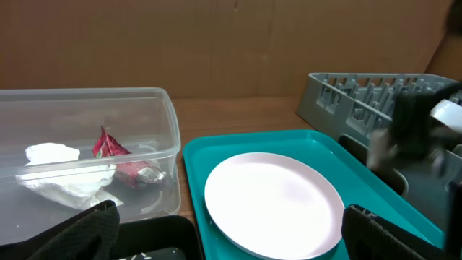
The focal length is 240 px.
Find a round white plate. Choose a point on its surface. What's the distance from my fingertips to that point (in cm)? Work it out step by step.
Where the fingertips would meet: at (229, 214), depth ~ 9.5 cm
Round white plate: at (275, 204), depth ~ 32.0 cm
Forward = object depth - fingertip depth = 32.0 - 9.5 = 22.5 cm
Right of the fingertips ~ 6.0 cm
Down from the fingertips ~ 6.7 cm
Distance = sqrt(forward**2 + right**2 + down**2) = sqrt(22.5**2 + 6.0**2 + 6.7**2) = 24.2 cm
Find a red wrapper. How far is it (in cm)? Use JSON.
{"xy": [138, 173], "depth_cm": 25.0}
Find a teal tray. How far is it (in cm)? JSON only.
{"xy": [307, 145], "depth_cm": 47.2}
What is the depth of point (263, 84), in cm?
66.9
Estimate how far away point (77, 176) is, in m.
0.270
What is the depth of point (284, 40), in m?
0.620
